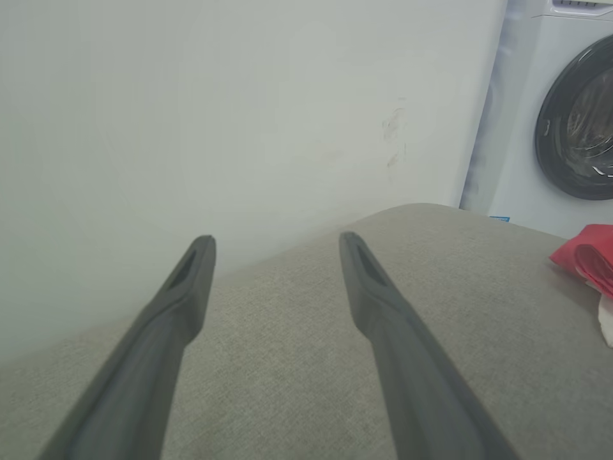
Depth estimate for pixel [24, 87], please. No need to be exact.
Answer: Around 28 centimetres.
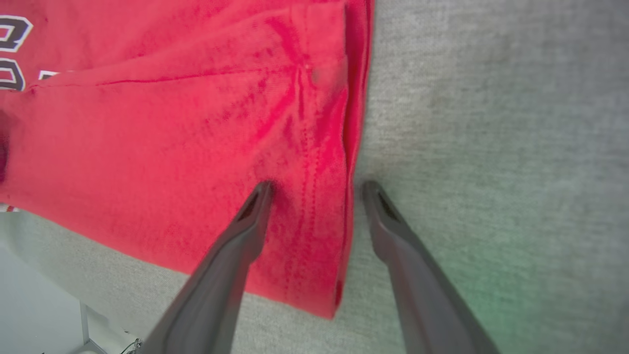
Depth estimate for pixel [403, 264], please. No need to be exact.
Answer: Around 7 centimetres.
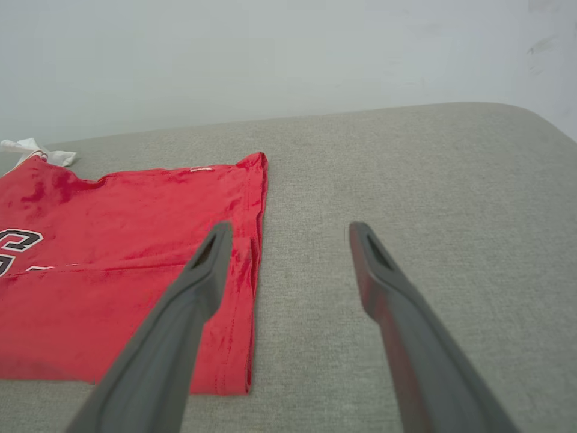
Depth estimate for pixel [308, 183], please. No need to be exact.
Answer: Around 30 centimetres.
